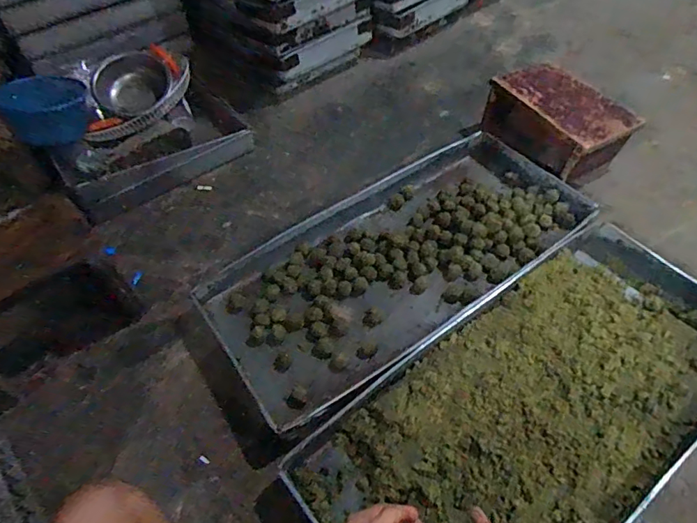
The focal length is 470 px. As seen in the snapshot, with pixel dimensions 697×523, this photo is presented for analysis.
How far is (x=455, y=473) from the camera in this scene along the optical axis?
0.709 m

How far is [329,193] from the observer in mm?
1145

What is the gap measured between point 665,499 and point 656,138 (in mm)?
938

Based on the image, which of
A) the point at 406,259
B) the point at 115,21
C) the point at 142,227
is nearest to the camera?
the point at 406,259

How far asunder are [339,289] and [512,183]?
0.516 meters

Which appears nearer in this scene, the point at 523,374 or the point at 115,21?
the point at 523,374

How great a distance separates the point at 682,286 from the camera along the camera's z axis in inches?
35.23

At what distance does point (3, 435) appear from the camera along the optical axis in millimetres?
769

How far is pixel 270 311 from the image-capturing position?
92.2 cm

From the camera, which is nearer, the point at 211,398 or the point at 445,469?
the point at 445,469

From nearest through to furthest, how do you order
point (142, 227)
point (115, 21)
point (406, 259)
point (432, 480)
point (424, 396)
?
point (432, 480) < point (424, 396) < point (406, 259) < point (142, 227) < point (115, 21)

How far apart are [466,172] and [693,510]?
0.770 meters

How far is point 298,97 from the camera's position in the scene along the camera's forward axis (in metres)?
1.351

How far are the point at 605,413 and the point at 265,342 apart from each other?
596 millimetres

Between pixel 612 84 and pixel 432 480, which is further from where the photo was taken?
pixel 612 84

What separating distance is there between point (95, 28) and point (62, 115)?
404 millimetres

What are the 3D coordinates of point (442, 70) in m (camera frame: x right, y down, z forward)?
(0.284, -0.575, 1.407)

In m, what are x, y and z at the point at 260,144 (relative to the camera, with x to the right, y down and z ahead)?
(-0.229, -0.304, 1.219)

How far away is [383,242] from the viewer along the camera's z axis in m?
1.013

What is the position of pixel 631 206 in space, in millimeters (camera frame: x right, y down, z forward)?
(652, -128, 1081)

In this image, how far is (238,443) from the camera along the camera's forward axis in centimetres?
78.3

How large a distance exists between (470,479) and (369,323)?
1.065 ft

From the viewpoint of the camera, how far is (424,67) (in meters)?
1.417
